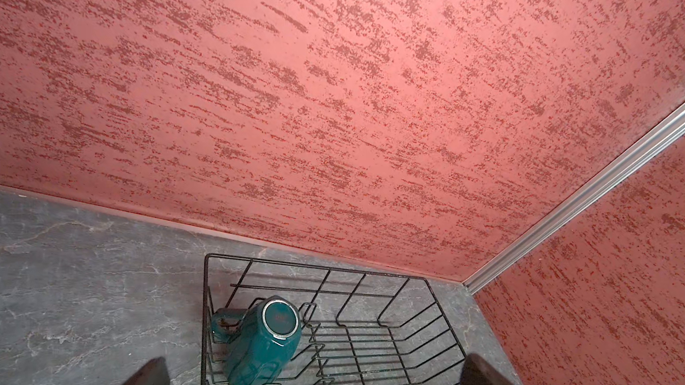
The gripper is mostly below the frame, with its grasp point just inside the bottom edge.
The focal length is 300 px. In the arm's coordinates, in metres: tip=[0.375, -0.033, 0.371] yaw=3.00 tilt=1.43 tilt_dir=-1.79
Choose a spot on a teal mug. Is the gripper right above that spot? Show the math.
Teal mug: pixel (265, 343)
Going straight down, the gripper lands: below the image
Offset right in the image ≈ 0.056 m
Offset up in the image ≈ 0.139 m
Image right, in the arm's axes = (cos(yaw), sin(yaw)) = (cos(3.00), sin(3.00)) = (-0.990, 0.141)
Image up, in the arm's axes = (-sin(yaw), cos(yaw)) = (-0.141, -0.990)
Move = offset right × image right + offset up × image up = 0.056 × (-0.990, 0.141) + 0.139 × (-0.141, -0.990) = (-0.075, -0.130) m
Goal = tip + move = (0.375, -0.033) + (-0.075, -0.130) = (0.300, -0.163) m
Length of the move = √((-0.075)² + (-0.130)²) = 0.150 m
Lined up (within 0.02 m)? 0.150 ≥ 0.02, so no
